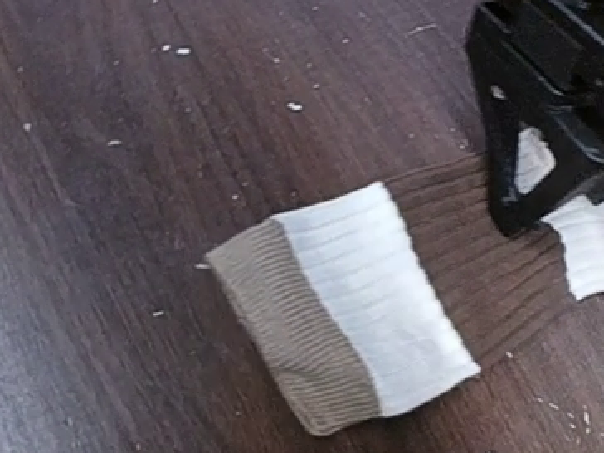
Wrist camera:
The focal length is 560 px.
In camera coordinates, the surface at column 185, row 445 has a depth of 15.8 cm.
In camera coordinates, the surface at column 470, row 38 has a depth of 17.5 cm.
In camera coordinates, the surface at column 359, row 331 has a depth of 18.4 cm.
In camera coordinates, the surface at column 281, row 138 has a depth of 21.1 cm.
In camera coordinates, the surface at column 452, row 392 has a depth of 18.7 cm.
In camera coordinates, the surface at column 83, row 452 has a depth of 14.9 cm.
